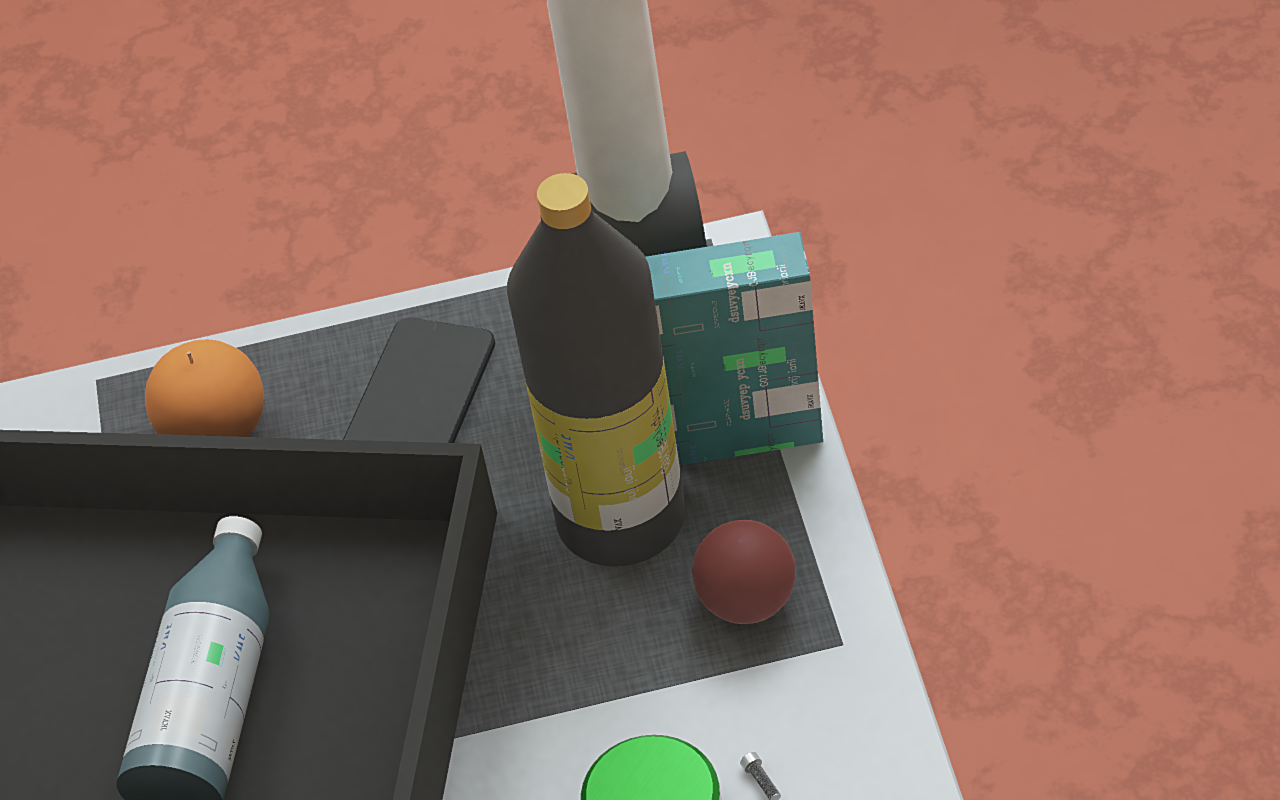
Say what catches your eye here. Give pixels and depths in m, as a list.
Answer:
- box (738, 347): 1.727 m

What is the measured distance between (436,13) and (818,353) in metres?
0.72

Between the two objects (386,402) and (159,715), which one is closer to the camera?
(159,715)

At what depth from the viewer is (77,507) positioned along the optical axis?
183.9cm

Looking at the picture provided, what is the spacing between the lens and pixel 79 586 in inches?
70.71

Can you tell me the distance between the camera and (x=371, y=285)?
9.590 feet

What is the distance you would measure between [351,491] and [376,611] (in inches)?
3.38

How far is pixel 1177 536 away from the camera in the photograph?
2.60m

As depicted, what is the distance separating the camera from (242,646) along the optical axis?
1.69 metres

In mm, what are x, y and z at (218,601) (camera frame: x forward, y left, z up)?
(1695, 268, -128)

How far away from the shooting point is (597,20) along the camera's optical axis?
1639mm

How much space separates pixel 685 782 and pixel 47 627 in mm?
461

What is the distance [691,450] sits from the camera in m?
1.80

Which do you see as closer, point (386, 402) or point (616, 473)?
point (616, 473)

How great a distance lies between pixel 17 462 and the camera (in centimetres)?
180.7

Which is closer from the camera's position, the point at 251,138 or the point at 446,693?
the point at 446,693

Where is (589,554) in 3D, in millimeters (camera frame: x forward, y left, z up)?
(1761, 33, -102)

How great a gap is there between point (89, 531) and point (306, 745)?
247 mm
